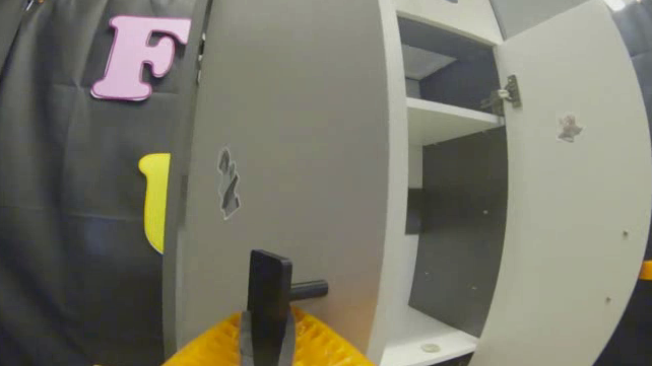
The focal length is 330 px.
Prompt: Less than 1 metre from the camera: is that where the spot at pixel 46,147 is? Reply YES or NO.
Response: YES.

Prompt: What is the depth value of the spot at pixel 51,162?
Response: It's about 0.446 metres away.

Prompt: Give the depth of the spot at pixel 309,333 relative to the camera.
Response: Around 0.116 metres.

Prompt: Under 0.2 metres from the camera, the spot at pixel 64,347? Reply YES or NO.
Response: NO.

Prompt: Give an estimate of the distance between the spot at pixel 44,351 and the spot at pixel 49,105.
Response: 0.618 metres

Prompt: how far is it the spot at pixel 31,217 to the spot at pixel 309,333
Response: Around 0.624 metres, point to point.

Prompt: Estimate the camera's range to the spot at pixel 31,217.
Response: I'd say 0.425 metres.

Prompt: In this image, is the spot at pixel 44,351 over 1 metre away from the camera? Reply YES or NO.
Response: NO.

